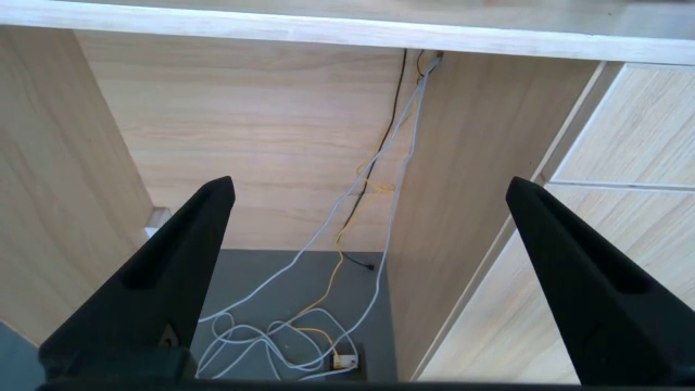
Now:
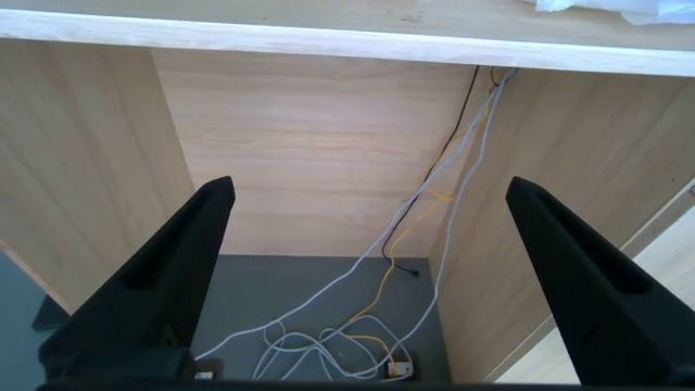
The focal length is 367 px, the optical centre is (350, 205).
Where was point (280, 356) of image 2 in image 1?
[226, 348]
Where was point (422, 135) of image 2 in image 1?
[360, 127]
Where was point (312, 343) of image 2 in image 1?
[259, 335]
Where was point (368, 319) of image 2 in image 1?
[318, 312]
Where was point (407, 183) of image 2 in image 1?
[352, 176]
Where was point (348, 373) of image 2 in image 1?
[292, 365]
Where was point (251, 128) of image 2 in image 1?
[189, 120]
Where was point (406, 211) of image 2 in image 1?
[355, 204]
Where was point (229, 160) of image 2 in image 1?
[173, 152]
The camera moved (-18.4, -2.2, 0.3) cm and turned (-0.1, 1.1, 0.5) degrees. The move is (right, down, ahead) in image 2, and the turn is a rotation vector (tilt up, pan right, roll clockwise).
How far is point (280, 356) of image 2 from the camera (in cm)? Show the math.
Match in image 1: (226, 348)
Lens distortion: small
Corrected for the turn = (226, 348) rotated by (0.1, -1.1, -0.5) degrees = (219, 349)
Disparity in x = 219 − 280 = -61 px
Pixels from centre = 219 − 350 = -131 px
Depth = (focal length × move right − pixels from centre × move ahead) / disparity = (367 × (-18.4) − (-131) × 0.3) / (-61) = (-6752.8 − (-39.3)) / (-61) = -6713.5 / (-61) = 110.1 cm
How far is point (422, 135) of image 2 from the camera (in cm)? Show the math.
Match in image 1: (360, 127)
Lens distortion: small
Corrected for the turn = (360, 127) rotated by (0.1, -1.1, -0.5) degrees = (352, 126)
Disparity in x = 352 − 422 = -70 px
Pixels from centre = 352 − 350 = 2 px
Depth = (focal length × move right − pixels from centre × move ahead) / disparity = (367 × (-18.4) − 2 × 0.3) / (-70) = (-6752.8 − 0.6) / (-70) = -6753.4 / (-70) = 96.5 cm
